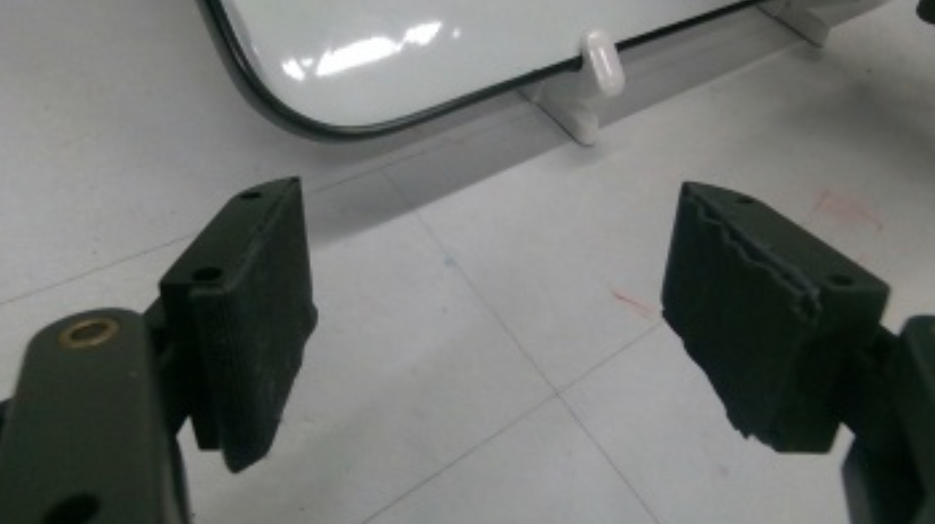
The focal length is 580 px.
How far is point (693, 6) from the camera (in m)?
0.223
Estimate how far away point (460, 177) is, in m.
0.197
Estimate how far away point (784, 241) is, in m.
0.085
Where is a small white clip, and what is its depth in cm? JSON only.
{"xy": [570, 94], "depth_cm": 20.7}
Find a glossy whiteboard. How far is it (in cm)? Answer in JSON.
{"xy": [372, 38], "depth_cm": 15.7}
